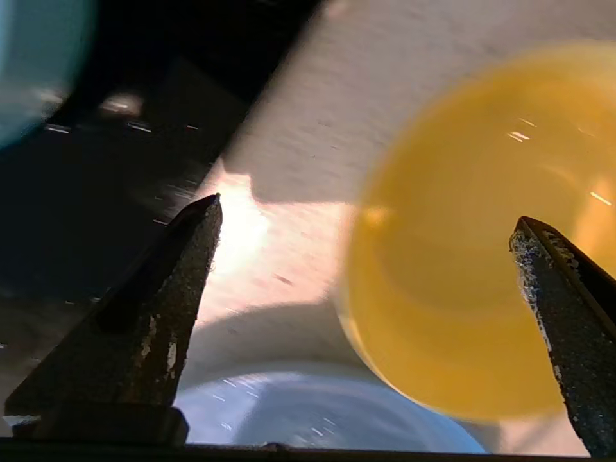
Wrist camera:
Question: please estimate depth for the point at x=613, y=24
A. 140 mm B. 283 mm
Answer: A

Question: How far does the camera sit from the point at x=286, y=255?
A. 76 mm B. 166 mm
Answer: B

Question: Tell me the distance from the camera to the point at x=428, y=184.
A. 47 mm B. 153 mm C. 85 mm
Answer: B

Question: Seen from the camera, which is farther off, the point at x=318, y=154 or the point at x=229, y=339?
A. the point at x=229, y=339 B. the point at x=318, y=154
Answer: A

